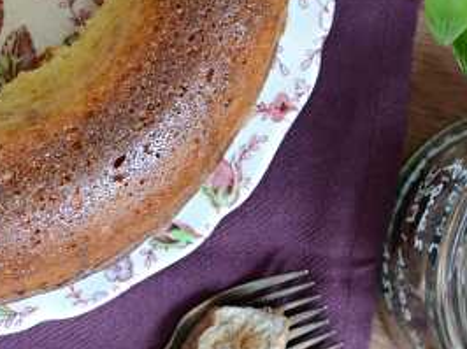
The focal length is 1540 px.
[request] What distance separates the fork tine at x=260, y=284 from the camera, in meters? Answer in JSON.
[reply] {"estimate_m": 0.578}
